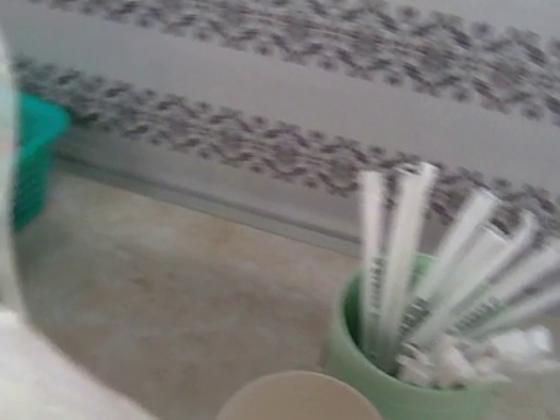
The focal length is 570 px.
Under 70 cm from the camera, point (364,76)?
Yep

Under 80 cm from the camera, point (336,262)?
Yep

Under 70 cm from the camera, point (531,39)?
Yep

